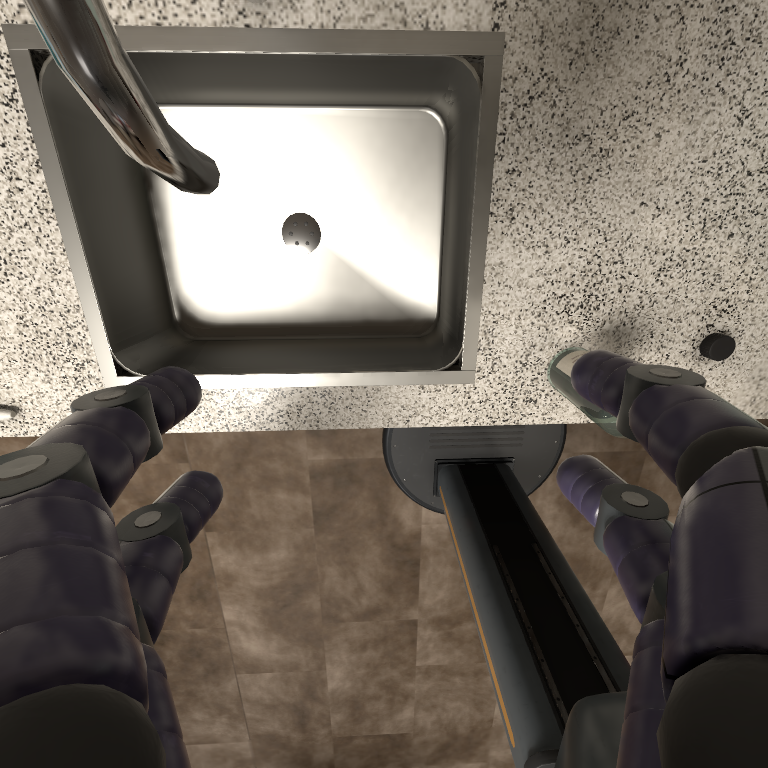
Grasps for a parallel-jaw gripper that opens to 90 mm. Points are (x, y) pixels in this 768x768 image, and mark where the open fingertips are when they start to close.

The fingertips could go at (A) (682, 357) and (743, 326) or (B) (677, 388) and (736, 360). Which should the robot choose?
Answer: A

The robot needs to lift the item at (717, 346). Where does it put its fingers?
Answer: [[700, 365], [726, 325]]

